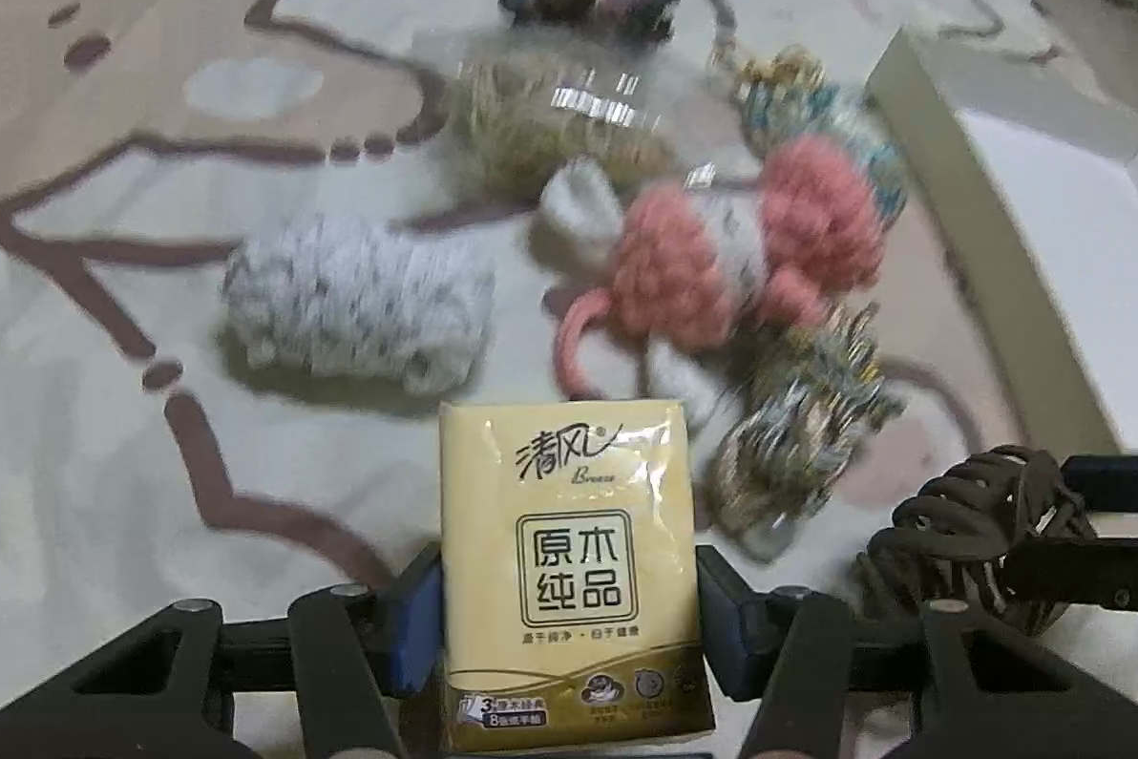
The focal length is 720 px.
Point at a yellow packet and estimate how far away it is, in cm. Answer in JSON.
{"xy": [565, 505], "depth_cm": 13.2}
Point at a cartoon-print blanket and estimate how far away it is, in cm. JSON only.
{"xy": [152, 52], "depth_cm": 25.7}
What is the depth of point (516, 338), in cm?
23.8
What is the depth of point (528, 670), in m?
0.122
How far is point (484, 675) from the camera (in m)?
0.122
